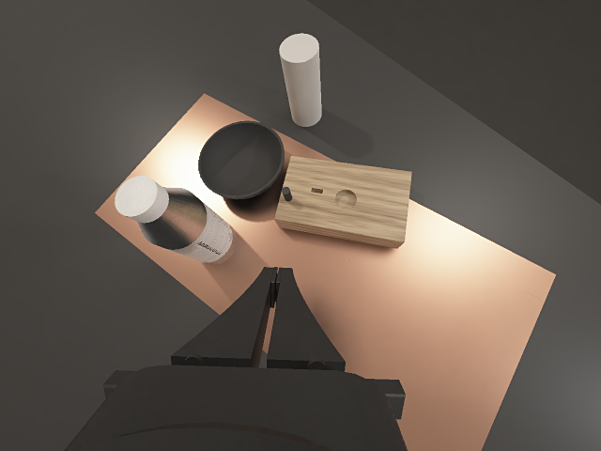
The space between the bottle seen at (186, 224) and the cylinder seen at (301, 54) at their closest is 154 millimetres.
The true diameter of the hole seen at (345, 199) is 22 millimetres.
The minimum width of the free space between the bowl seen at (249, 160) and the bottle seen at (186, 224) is 20 millimetres.
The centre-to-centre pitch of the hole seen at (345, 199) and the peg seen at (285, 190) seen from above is 59 millimetres.
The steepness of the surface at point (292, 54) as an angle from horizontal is 0°.
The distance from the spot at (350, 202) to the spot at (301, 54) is 150 millimetres.
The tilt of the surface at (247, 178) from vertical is 90°.
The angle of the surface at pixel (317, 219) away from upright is 90°.
